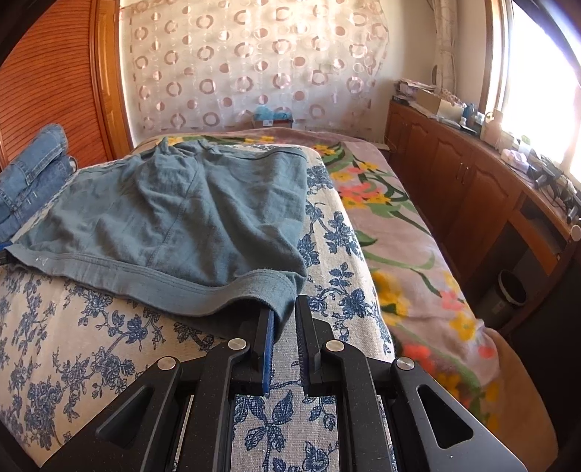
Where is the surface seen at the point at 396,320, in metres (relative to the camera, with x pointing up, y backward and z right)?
(-0.171, -0.413, 0.219)

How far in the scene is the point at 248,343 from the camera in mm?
77

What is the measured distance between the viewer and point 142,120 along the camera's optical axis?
169.5cm

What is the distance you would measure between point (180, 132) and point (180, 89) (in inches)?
16.81

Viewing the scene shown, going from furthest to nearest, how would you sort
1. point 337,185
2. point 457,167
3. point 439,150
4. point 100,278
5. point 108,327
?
point 439,150
point 457,167
point 337,185
point 100,278
point 108,327

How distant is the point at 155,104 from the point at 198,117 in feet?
1.567

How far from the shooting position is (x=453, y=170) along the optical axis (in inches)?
40.39

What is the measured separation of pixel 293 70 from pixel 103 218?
192.6 cm

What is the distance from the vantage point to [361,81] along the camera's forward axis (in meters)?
1.547

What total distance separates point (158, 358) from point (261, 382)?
8.9 cm

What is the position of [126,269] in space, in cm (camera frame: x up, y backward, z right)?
(-2.6, -14.7, -13.0)

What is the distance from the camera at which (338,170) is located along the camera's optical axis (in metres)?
0.922

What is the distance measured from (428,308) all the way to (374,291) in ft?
1.245

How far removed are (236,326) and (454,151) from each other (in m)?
1.400

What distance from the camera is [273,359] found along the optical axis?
4.63 inches

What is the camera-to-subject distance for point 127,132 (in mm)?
1687

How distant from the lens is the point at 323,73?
1543 millimetres

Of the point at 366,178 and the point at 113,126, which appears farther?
the point at 113,126

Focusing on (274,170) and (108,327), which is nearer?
(108,327)

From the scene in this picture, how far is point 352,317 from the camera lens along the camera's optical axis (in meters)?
0.139

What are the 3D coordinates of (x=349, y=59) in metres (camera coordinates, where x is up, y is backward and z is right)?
(1.444, -1.429, 0.493)

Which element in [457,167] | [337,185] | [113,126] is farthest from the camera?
[113,126]

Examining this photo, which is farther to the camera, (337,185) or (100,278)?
(337,185)
